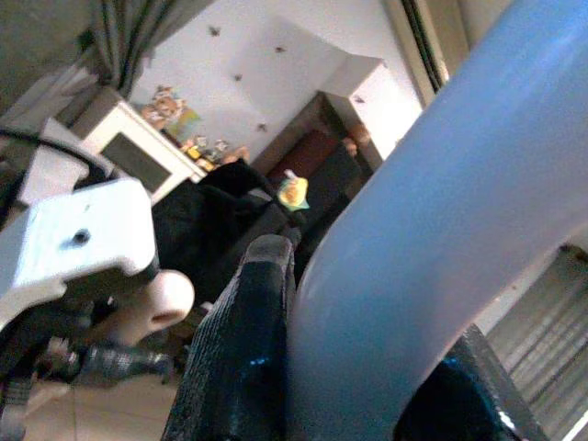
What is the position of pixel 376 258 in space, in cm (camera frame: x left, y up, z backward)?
(-1.3, -0.7, -6.0)

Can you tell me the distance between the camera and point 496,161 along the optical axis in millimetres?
55

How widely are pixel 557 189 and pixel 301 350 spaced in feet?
0.149

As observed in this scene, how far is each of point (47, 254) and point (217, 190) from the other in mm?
735

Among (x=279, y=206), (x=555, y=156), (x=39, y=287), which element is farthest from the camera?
(x=279, y=206)

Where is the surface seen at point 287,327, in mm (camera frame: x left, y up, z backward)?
(1, -19, -63)

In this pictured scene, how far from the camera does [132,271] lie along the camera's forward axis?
13.2cm

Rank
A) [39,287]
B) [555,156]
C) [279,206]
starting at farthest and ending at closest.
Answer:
[279,206], [39,287], [555,156]

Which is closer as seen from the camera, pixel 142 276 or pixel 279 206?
pixel 142 276

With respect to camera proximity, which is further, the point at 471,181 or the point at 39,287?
the point at 39,287

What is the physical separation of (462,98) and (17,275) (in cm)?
13.3

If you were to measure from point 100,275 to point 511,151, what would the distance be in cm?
12.5

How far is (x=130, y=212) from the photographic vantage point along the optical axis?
0.445 feet

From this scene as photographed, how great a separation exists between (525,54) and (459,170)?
0.019m

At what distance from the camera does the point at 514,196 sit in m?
0.057

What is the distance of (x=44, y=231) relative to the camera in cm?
12.7

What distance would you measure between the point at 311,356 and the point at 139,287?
10.5 centimetres

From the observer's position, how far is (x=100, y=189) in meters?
0.142

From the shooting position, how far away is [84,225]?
130mm

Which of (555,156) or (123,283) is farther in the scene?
(123,283)

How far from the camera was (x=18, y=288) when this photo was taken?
118 millimetres

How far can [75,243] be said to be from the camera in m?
0.126

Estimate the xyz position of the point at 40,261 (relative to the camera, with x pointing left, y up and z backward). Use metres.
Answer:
(0.082, -0.014, -0.121)
